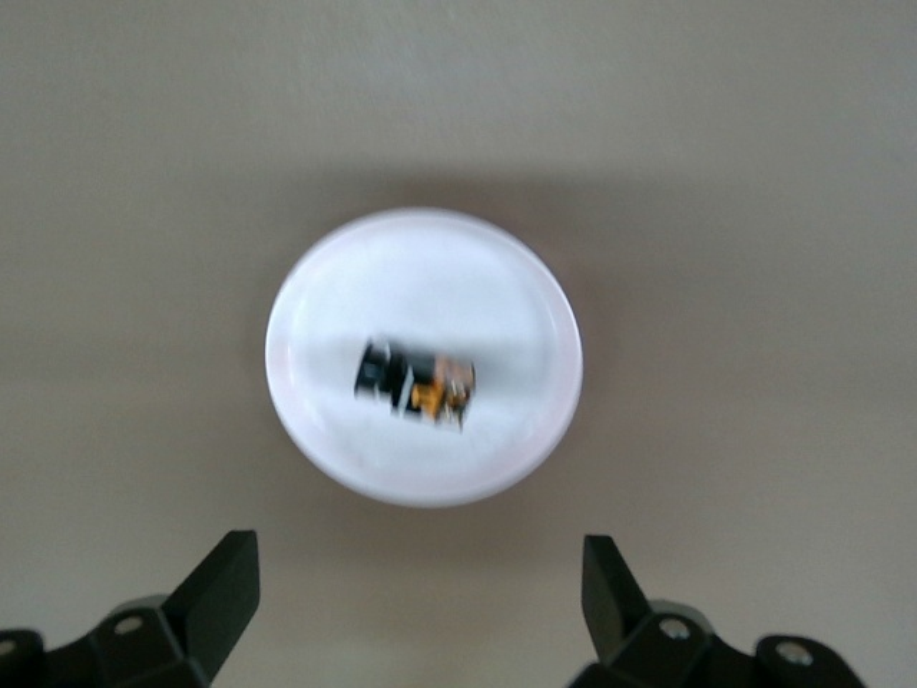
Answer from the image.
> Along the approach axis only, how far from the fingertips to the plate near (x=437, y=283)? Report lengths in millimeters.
171mm.
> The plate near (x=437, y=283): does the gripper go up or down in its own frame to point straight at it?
Up.
